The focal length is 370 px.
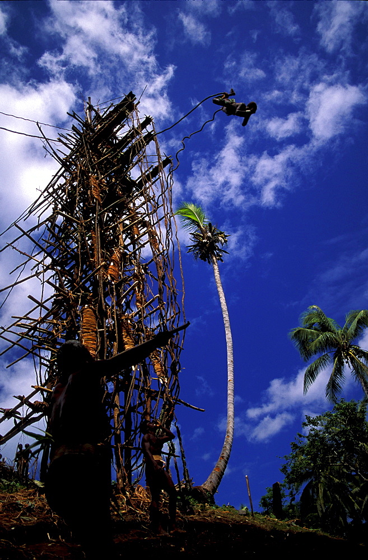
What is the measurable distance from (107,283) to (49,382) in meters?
1.79

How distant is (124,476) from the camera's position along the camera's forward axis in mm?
5043

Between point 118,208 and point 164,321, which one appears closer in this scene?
point 164,321

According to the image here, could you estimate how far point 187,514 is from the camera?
220 inches

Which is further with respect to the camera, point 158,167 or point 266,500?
point 266,500

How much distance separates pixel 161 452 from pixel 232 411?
8.19m

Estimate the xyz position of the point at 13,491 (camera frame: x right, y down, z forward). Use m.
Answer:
(-2.53, 3.14, 5.54)

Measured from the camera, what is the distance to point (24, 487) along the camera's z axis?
20.0 ft

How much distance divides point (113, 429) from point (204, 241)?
14465 mm

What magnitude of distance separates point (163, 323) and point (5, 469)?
298 centimetres

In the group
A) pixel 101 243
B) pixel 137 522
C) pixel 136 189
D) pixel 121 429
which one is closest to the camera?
pixel 137 522

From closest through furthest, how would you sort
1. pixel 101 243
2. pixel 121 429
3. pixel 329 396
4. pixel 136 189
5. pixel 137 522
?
1. pixel 137 522
2. pixel 121 429
3. pixel 101 243
4. pixel 136 189
5. pixel 329 396

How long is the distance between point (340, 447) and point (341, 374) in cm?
458

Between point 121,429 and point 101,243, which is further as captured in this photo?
point 101,243

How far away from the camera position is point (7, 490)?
5.56 metres

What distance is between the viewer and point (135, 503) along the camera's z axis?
4738 millimetres

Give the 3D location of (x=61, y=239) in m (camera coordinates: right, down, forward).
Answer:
(-2.36, -0.78, 7.18)

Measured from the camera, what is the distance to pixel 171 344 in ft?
19.5

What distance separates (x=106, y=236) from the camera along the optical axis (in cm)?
712

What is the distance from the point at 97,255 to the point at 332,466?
1509 centimetres

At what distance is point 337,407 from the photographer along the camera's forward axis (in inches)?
672

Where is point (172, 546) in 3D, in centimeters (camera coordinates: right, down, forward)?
(-11, 264, 370)

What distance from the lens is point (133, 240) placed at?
7.33 metres
